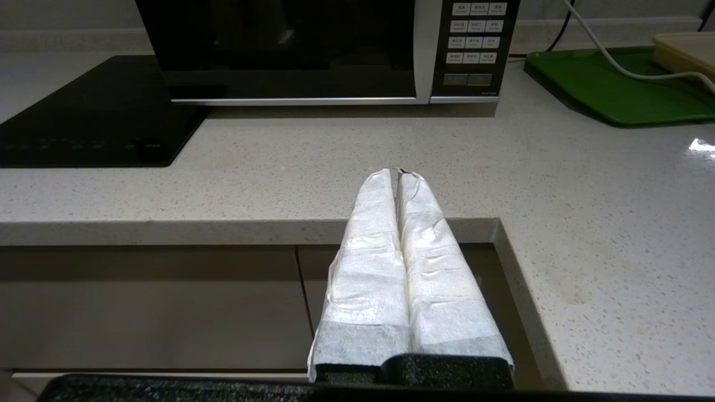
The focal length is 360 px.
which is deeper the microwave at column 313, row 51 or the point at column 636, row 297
microwave at column 313, row 51
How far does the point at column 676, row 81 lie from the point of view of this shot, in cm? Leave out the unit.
61.0
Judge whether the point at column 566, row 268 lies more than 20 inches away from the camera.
Nope
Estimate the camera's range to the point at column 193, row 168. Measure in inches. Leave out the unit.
18.1
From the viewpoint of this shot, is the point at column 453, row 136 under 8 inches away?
Nope
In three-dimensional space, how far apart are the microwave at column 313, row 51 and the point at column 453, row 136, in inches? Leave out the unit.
8.9
